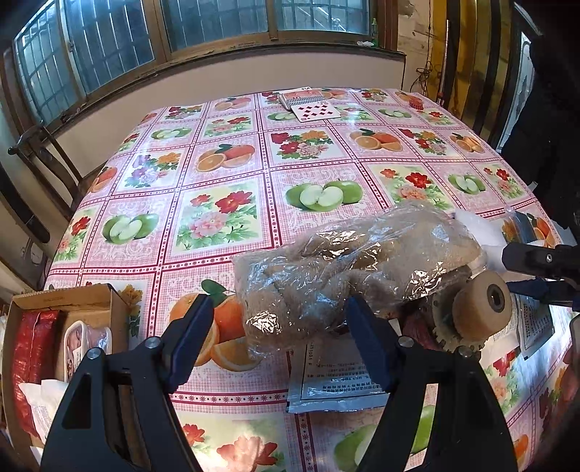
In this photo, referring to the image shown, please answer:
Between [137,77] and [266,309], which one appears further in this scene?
[137,77]

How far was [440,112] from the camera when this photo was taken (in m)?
0.422

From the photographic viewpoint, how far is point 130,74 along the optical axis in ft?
2.641

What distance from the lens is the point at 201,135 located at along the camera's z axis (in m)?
0.368

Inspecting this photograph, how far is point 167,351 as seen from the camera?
0.068 m

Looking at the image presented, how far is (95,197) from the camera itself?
0.267 metres

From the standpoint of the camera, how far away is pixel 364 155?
0.966 ft

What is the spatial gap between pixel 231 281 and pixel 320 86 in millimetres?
1299

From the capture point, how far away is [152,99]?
90.6 centimetres

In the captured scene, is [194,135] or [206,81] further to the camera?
[206,81]

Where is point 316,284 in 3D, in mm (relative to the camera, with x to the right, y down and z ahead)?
(21, 27, 128)

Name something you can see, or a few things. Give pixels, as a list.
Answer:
- toothed disc (445, 332)
- cardboard box (62, 309)

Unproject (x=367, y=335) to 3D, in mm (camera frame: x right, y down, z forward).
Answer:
(36, 40, 81)

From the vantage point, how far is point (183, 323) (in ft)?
0.274

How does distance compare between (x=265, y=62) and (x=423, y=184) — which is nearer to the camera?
(x=423, y=184)

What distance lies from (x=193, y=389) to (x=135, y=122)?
1.383m

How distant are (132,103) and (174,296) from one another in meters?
1.283
